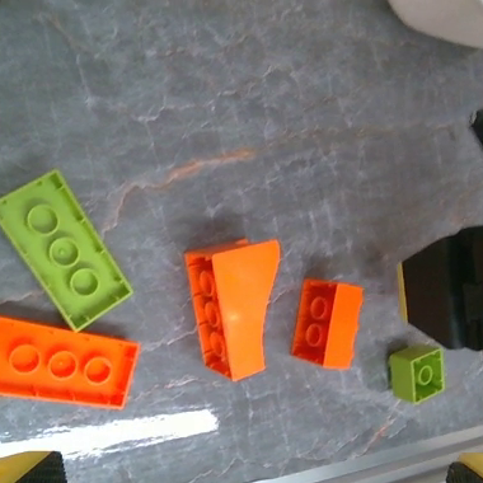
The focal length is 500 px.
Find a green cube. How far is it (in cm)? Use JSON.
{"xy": [417, 373], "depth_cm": 33.7}
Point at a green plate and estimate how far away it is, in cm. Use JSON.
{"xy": [59, 248], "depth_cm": 21.7}
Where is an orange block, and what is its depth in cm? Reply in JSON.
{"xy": [328, 320], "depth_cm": 27.9}
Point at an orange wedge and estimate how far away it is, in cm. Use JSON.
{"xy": [237, 306], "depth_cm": 24.2}
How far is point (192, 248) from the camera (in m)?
0.261
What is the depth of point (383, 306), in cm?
34.2
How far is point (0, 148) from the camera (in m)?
0.209
